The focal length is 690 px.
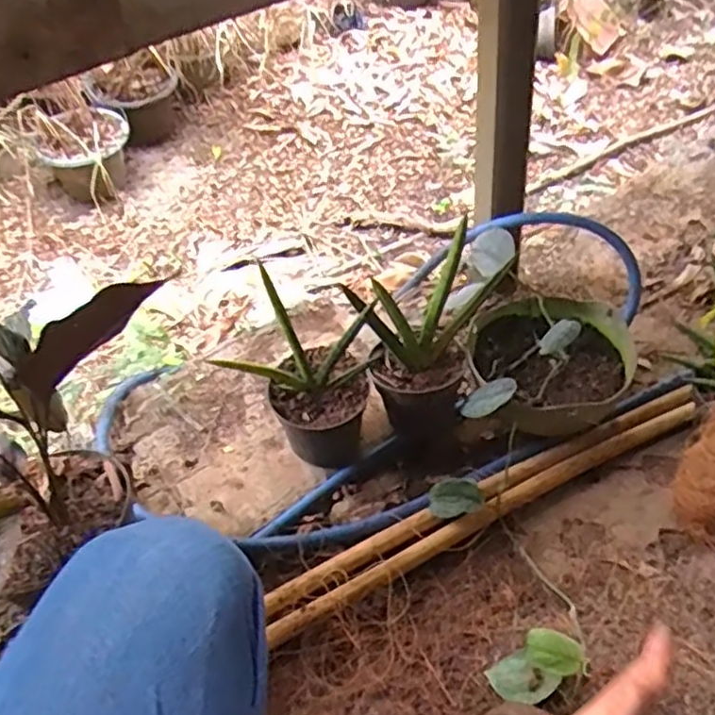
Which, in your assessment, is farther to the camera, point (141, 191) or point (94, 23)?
point (141, 191)

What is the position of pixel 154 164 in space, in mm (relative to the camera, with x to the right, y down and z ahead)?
(-627, -595, 2130)

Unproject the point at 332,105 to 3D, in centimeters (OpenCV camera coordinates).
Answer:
(-8.4, -84.3, 231.2)

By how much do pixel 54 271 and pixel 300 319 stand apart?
1.094 metres

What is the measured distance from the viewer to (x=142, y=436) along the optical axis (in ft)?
3.190

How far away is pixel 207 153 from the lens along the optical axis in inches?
85.65

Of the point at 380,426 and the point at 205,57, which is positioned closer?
the point at 380,426

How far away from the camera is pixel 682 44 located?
8.091 feet

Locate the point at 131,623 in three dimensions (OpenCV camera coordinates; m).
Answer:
(-0.112, 0.131, 0.340)

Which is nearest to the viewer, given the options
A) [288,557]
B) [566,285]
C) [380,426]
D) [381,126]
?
[288,557]

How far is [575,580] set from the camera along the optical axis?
74.6 cm

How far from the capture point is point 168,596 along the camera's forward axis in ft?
1.144

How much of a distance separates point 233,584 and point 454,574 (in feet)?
1.476

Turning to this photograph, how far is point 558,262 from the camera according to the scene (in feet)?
3.943

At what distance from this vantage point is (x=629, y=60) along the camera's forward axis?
239.4cm

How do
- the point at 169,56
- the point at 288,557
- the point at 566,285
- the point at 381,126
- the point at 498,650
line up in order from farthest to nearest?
the point at 381,126
the point at 169,56
the point at 566,285
the point at 288,557
the point at 498,650

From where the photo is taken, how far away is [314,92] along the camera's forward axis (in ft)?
7.817

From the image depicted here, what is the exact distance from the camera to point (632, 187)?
1.333 metres

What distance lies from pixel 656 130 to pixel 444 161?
657 mm

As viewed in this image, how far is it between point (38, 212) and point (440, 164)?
3.857ft

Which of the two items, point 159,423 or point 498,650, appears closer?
point 498,650

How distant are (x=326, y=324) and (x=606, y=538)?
0.538m

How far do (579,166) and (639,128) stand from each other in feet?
0.994
